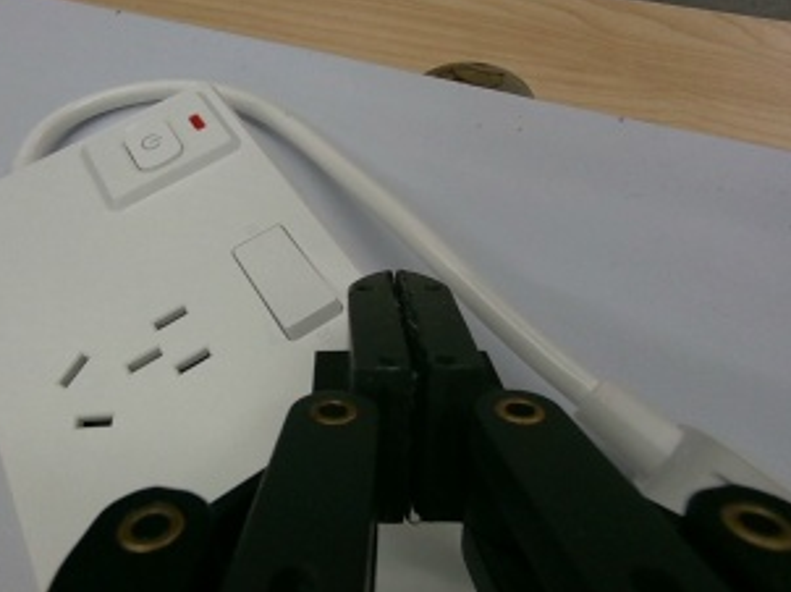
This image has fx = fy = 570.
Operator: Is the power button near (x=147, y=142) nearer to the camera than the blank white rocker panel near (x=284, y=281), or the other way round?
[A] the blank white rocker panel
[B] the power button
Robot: [A] the blank white rocker panel
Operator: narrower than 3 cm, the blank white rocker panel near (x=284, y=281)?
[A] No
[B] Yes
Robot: [B] Yes
